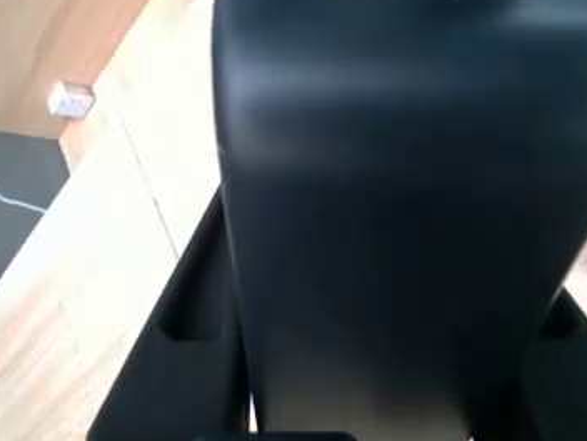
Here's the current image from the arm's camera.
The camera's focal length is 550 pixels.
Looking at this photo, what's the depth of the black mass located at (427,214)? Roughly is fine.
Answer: ~0.05 meters
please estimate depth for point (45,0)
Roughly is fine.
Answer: ~1.19 meters
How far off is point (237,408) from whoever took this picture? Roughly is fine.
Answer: ~0.07 meters
